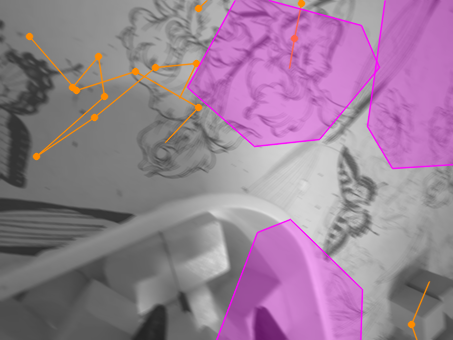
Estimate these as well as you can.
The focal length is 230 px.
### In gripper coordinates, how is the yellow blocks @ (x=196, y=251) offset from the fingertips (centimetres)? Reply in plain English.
0.8cm left, 1.1cm up and 2.7cm forward to get there.

